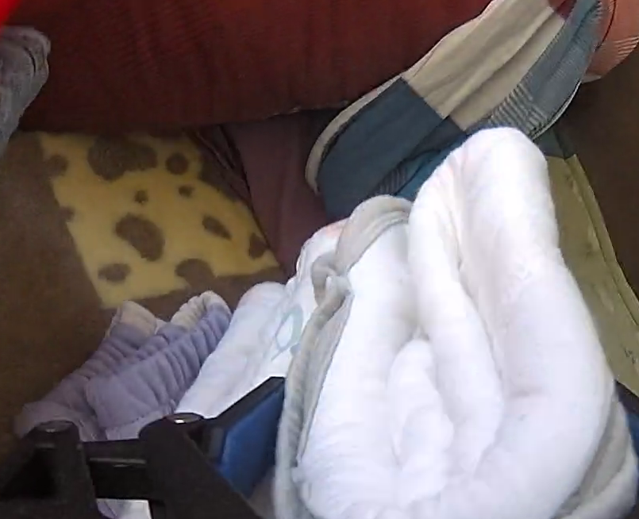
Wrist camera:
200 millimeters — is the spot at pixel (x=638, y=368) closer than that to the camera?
no

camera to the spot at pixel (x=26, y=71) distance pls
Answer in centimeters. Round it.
The camera is 18 centimeters from the spot at pixel (x=26, y=71).

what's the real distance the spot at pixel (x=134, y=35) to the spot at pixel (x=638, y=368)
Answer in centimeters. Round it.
It's about 41 centimeters.

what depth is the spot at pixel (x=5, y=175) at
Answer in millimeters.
241 millimeters.

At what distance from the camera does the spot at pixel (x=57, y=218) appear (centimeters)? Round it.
Close to 25 centimeters.

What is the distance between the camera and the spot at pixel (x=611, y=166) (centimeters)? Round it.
Its depth is about 58 centimeters.

